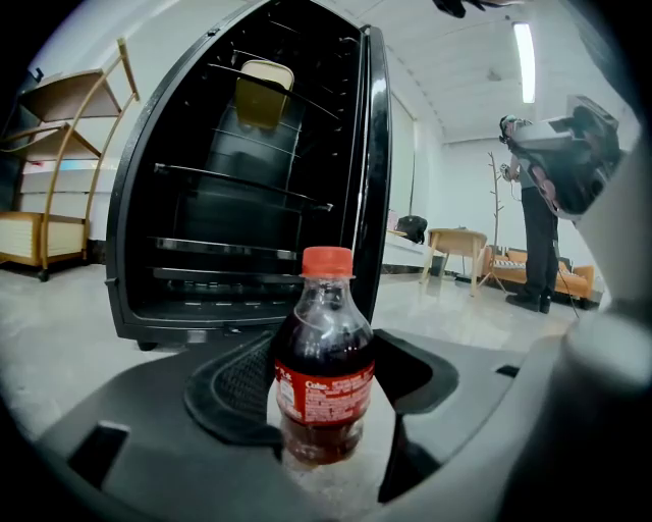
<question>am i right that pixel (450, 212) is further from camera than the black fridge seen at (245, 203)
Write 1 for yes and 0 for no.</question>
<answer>1</answer>
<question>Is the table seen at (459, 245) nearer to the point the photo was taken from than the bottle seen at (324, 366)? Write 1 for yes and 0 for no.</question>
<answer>0</answer>
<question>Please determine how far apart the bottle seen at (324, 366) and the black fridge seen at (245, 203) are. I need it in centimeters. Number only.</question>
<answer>36.6</answer>
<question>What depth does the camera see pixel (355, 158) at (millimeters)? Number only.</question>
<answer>263</answer>
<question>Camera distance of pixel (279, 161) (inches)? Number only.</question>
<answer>18.7</answer>
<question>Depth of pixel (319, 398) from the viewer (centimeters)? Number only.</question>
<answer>6.3</answer>
